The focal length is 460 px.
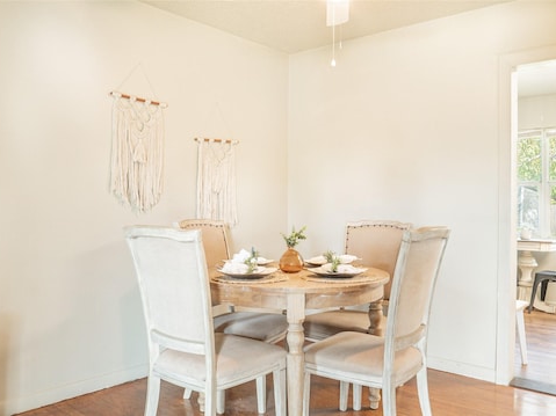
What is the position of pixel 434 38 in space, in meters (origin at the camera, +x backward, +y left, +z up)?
(-3.24, -1.12, 1.21)

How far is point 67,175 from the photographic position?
108 inches

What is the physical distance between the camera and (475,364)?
10.0ft

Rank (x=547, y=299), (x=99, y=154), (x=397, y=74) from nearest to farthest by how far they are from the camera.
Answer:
(x=99, y=154), (x=397, y=74), (x=547, y=299)

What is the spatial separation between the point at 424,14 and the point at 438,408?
2552mm

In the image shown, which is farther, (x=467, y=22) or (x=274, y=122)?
(x=274, y=122)

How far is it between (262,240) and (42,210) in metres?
1.79

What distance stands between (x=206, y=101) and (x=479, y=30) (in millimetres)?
1989

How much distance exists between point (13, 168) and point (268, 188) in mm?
1999

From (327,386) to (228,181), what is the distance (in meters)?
1.68

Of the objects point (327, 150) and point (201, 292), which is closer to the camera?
point (201, 292)

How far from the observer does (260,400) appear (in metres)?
2.52

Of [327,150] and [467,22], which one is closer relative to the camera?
[467,22]

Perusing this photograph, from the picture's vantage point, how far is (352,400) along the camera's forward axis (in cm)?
270

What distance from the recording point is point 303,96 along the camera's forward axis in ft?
13.3

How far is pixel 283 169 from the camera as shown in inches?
163

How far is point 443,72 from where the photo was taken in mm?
3203

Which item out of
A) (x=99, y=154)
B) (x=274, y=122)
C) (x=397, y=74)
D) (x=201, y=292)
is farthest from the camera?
(x=274, y=122)

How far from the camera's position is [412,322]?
2.05m

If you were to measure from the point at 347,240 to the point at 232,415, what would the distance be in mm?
1340

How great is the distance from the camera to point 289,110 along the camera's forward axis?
13.6ft

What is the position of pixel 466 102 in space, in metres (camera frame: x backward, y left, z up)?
(-3.10, -1.29, 0.73)

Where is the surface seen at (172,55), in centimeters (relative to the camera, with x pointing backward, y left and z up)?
(-325, 73, 107)
